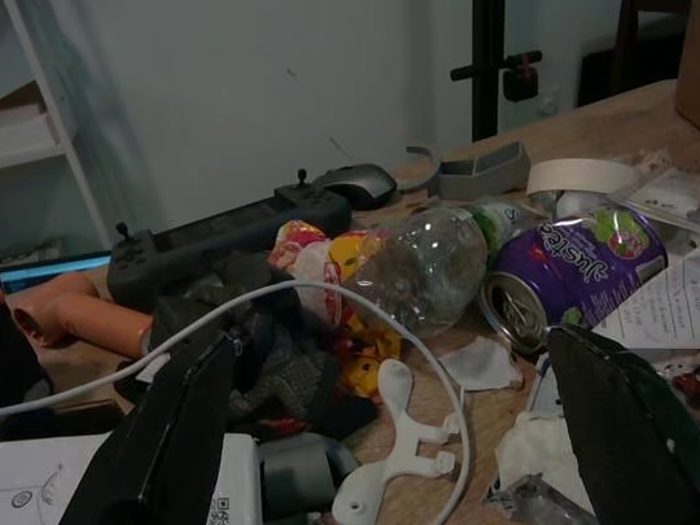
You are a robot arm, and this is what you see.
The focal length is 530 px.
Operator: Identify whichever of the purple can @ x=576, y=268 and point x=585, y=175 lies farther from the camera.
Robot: Point x=585, y=175 is further away.
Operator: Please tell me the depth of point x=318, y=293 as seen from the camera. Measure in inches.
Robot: Looks like 12.1 in.
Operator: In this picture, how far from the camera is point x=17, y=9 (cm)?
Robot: 91.4 cm, roughly.
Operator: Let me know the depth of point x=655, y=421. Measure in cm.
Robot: Roughly 7.3 cm from the viewpoint.
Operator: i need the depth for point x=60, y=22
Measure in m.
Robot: It's roughly 1.073 m from the lens.
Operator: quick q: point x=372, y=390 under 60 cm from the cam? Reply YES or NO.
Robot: YES
